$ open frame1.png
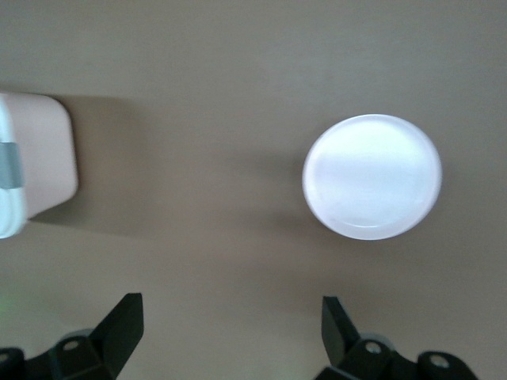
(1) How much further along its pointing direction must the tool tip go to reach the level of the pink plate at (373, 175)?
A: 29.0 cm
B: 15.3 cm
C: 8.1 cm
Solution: A
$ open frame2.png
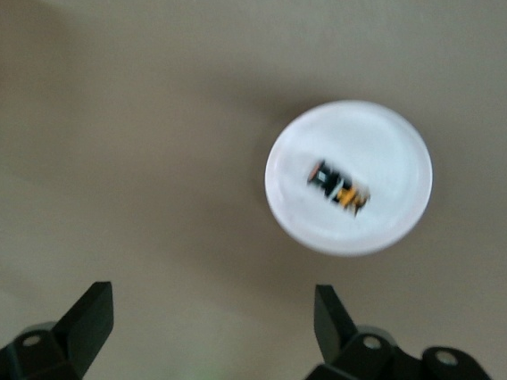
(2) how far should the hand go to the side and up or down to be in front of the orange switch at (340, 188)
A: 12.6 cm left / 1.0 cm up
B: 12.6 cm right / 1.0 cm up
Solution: B
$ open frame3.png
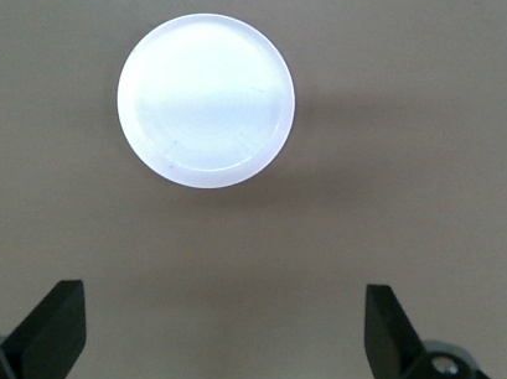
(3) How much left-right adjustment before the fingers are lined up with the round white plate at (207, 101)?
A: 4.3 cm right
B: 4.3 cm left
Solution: B
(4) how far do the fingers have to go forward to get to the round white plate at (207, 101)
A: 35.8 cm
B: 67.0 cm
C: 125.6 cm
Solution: A
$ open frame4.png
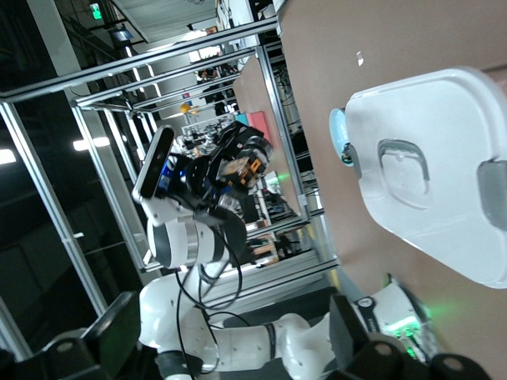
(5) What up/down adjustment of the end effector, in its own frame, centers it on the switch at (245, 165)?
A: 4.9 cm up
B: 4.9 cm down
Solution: A
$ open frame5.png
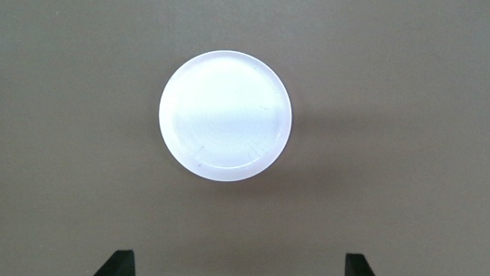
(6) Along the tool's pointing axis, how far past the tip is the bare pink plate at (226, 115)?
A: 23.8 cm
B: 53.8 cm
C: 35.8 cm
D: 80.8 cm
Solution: C
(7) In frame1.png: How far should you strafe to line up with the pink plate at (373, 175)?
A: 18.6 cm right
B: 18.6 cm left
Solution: A
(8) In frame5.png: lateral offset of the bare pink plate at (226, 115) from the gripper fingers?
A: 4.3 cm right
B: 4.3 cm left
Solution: B
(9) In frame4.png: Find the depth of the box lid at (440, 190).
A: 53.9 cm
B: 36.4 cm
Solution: B
